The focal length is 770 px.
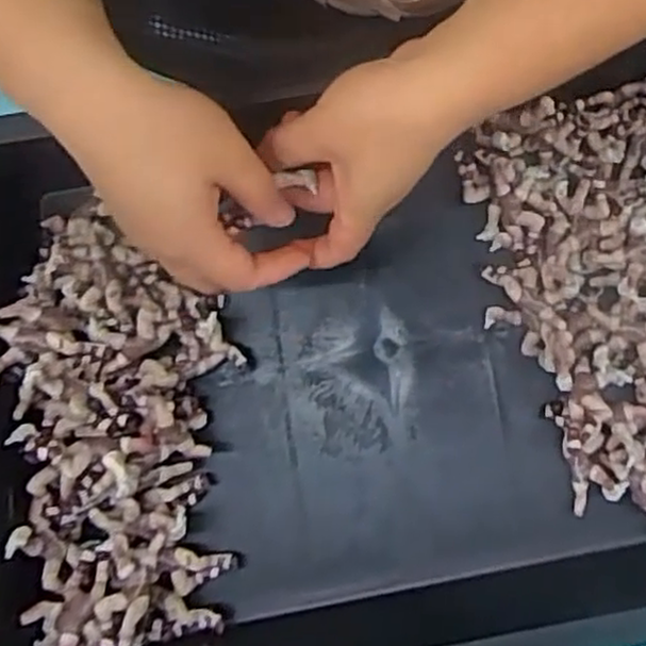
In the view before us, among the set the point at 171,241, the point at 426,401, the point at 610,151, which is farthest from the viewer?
the point at 426,401

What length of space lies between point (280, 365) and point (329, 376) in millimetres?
31

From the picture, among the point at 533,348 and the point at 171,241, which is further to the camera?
the point at 533,348

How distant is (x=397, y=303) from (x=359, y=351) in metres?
0.037

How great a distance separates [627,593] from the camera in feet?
1.463

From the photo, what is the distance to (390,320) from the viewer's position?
48.3 centimetres

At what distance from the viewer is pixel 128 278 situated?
1.586 feet

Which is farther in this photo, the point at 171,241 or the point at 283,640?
the point at 283,640

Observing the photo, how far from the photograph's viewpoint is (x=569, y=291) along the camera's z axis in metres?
0.437

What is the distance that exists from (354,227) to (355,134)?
5.5 cm

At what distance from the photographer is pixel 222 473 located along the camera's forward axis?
1.628 ft

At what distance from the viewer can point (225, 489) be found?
495mm

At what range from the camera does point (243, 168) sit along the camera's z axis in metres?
0.353

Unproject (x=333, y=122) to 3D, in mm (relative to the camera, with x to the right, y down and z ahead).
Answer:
(5, -90, 338)

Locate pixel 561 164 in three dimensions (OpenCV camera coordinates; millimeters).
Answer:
(150, -99, 458)

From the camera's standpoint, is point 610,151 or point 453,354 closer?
point 610,151

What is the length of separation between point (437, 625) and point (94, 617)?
7.71 inches

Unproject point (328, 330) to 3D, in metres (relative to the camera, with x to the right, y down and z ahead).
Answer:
(0.006, 0.002, 0.488)

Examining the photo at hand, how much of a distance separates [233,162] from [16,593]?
0.268 metres

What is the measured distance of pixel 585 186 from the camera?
1.415 ft

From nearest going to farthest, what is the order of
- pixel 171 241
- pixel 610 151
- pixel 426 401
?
pixel 171 241, pixel 610 151, pixel 426 401

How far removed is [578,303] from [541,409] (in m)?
0.069

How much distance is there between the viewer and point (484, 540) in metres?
0.471
